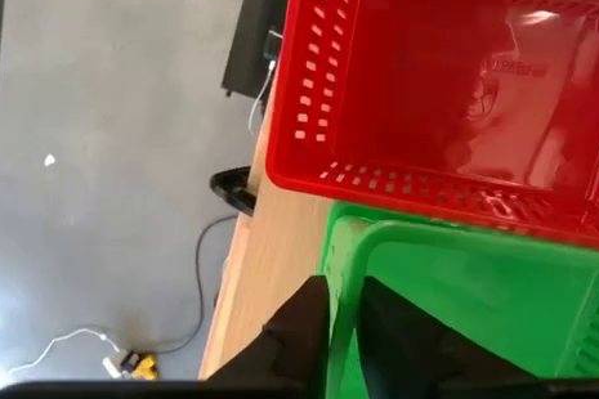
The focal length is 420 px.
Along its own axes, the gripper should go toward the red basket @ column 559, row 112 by 11.9 cm right and 3.6 cm up.
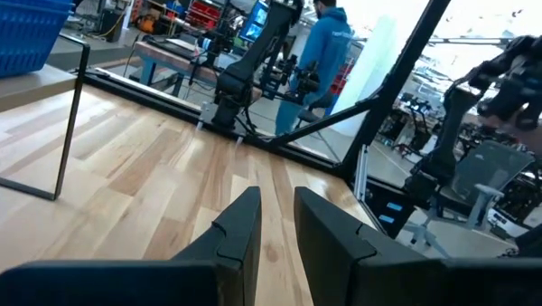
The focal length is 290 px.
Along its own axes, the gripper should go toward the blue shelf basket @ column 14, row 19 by 17.1 cm left and 7.1 cm up.
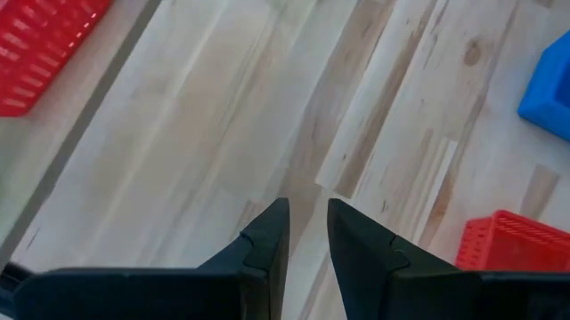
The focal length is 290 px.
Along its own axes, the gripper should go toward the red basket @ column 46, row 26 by 12.9 cm left and 7.1 cm up.
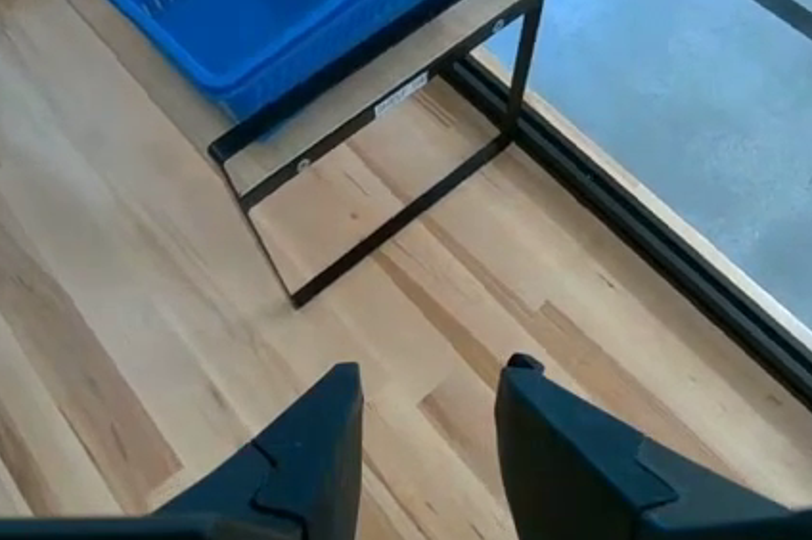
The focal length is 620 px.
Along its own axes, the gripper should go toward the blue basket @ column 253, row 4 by 7.6 cm left and 7.7 cm up.
